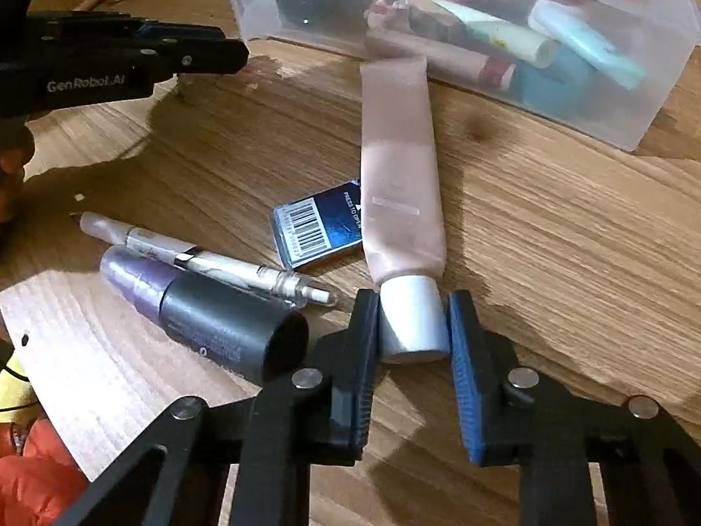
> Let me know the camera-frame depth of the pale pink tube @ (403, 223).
About 13.1 cm
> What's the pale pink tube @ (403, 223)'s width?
About 2.8 cm
